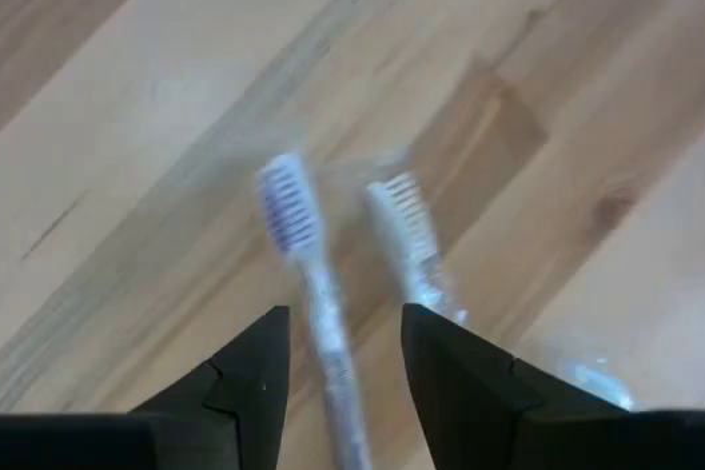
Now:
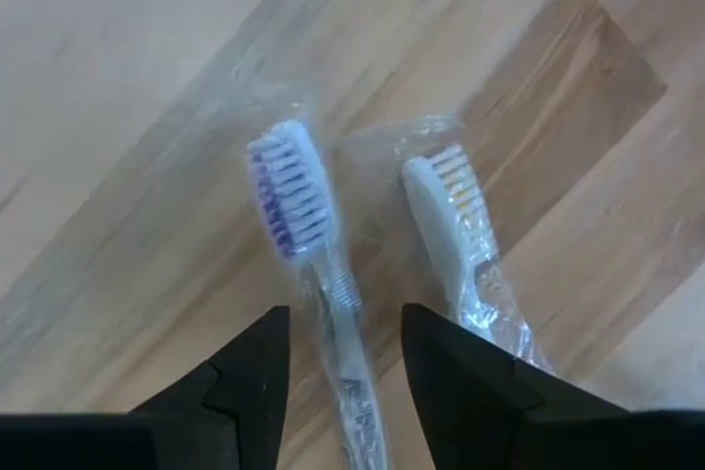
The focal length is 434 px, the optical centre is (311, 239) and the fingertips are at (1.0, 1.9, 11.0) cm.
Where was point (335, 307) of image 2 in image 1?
[321, 291]
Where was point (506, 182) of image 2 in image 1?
[444, 199]
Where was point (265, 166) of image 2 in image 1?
[268, 186]
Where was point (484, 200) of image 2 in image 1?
[426, 213]
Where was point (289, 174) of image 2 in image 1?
[286, 192]
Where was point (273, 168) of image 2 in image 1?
[274, 188]
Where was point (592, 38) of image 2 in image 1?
[496, 100]
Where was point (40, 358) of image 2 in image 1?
[83, 340]
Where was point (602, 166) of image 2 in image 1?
[510, 189]
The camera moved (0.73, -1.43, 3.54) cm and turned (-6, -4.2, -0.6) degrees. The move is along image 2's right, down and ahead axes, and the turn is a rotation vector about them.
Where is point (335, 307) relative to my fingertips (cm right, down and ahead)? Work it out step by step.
In image 1: (321, 291)
Lens distortion: small
Corrected for the turn = (321, 291) rotated by (6, 4.2, 0.6) degrees = (352, 246)
Parallax in y = 246 − 307 = -61 px
Pixels from centre = 246 − 239 = 7 px
Depth = (focal length × move down − pixels from centre × move ahead) / parallax = (434 × (-1.43) − 7 × 3.54) / (-61) = (-620.62 − 24.78) / (-61) = -645.4 / (-61) = 10.6 cm
Right of the camera = (x − centre x) × depth / focal length = (335 − 311) × 10.6 / 434 = 0.6 cm
Down from the camera = (y − centre y) × depth / focal length = (307 − 239) × 10.6 / 434 = 1.7 cm
From the fingertips = (right, down, depth) − fingertips = (0.6, 1.7, 10.6) − (1.0, 1.9, 11.0) = (-0.4, -0.2, -0.4) cm
Between the fingers? yes
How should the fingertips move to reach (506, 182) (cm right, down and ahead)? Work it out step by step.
In image 1: (444, 199)
Lens distortion: small
Corrected for the turn = (444, 199) rotated by (6, 4.2, 0.6) degrees = (483, 152)
Parallax in y = 152 − 182 = -30 px
Pixels from centre = 152 − 239 = -87 px
Depth = (focal length × move down − pixels from centre × move ahead) / parallax = (434 × (-1.43) − (-87) × 3.54) / (-30) = (-620.62 − (-307.98)) / (-30) = -312.64 / (-30) = 10.4 cm
Right of the camera = (x − centre x) × depth / focal length = (506 − 311) × 10.4 / 434 = 4.7 cm
Down from the camera = (y − centre y) × depth / focal length = (182 − 239) × 10.4 / 434 = -1.4 cm
From the fingertips = (right, down, depth) − fingertips = (4.7, -1.4, 10.4) − (1.0, 1.9, 11.0) = (3.7, -3.3, -0.6) cm
Between the fingers? no
